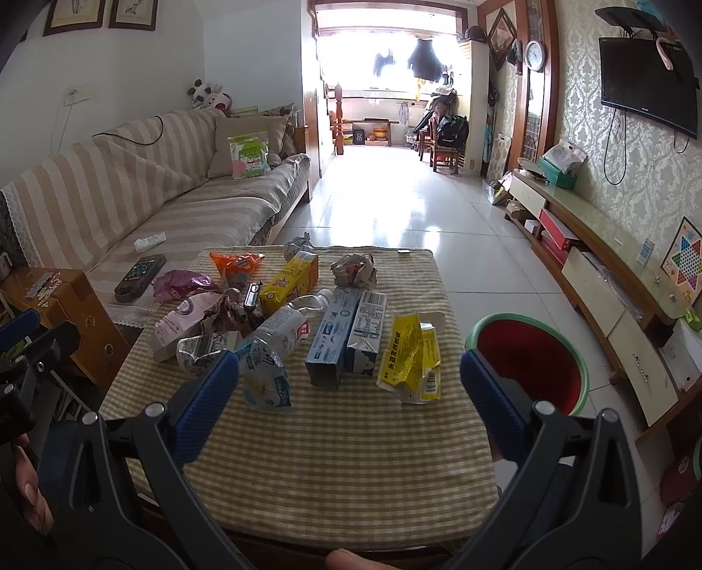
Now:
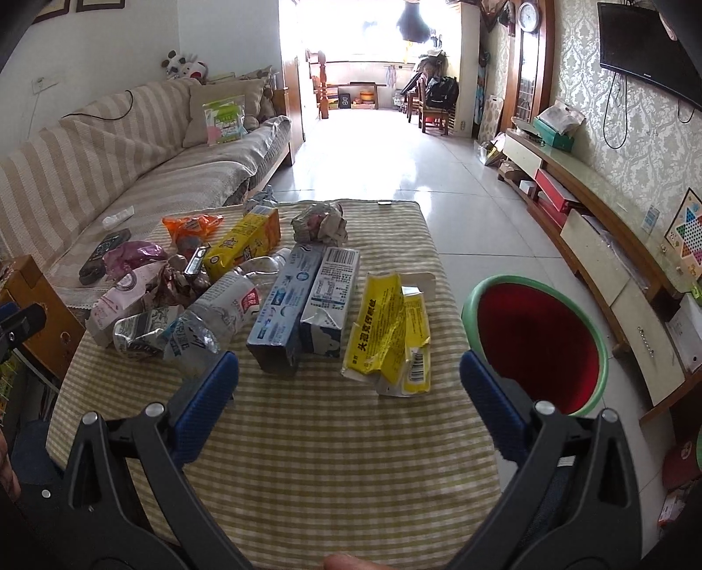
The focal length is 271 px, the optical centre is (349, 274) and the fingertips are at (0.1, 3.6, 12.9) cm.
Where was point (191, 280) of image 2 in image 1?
[250, 311]
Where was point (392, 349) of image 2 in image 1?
[413, 367]
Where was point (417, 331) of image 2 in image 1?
[430, 356]
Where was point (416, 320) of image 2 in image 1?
[430, 348]
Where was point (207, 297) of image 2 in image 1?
[269, 326]
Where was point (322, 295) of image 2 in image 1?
[362, 328]
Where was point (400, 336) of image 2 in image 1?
[419, 358]
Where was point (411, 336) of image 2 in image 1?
[427, 359]
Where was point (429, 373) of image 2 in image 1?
[439, 387]
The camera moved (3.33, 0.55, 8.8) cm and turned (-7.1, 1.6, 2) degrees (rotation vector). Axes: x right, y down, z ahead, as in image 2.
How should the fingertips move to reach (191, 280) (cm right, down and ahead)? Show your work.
Same point in image 1: (250, 311)
Lens distortion: too large to triangulate
Depth by eye: about 27.5 cm
Right of the camera: about -18.2 cm
Down from the camera: about 0.7 cm
From the fingertips = (right, down, depth) - fingertips = (-18.2, 0.7, 27.5) - (0.1, 3.6, 12.9) = (-18.3, -2.9, 14.6) cm
Between the fingers? no
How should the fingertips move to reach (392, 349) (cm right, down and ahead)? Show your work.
Same point in image 1: (413, 367)
Lens distortion: too large to triangulate
Depth by eye: about 22.2 cm
Right of the camera: about 3.6 cm
Down from the camera: about 6.3 cm
From the fingertips = (right, down, depth) - fingertips = (3.6, 6.3, 22.2) - (0.1, 3.6, 12.9) = (3.5, 2.7, 9.3) cm
Between the fingers? no
